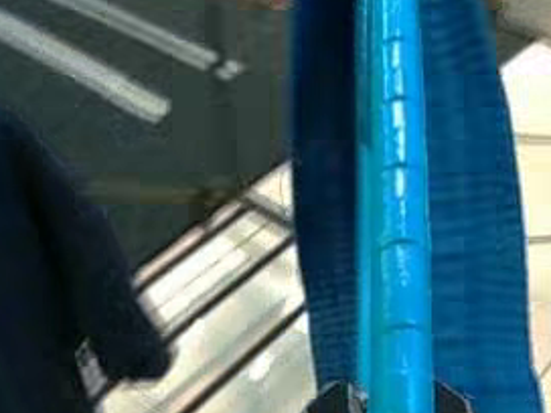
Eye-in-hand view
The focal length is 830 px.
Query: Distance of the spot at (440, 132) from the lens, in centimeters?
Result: 17.7
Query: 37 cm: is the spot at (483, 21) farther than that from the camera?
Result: no
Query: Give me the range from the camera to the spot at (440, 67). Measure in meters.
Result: 0.172
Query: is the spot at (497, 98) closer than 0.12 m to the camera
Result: no
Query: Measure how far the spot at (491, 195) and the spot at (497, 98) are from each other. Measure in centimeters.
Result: 2.1
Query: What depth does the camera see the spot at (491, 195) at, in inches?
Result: 7.3
